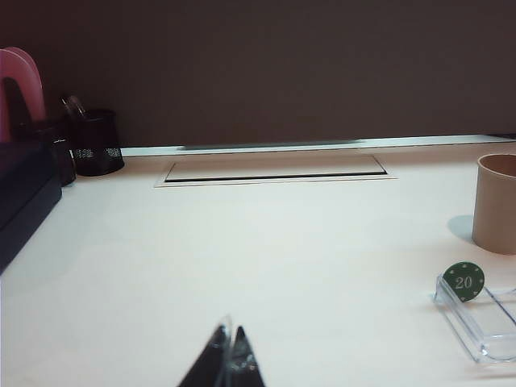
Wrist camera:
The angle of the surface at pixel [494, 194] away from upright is 9 degrees.
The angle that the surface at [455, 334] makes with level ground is 0 degrees.
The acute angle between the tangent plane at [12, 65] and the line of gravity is 1 degree.
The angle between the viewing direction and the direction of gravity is 65 degrees.
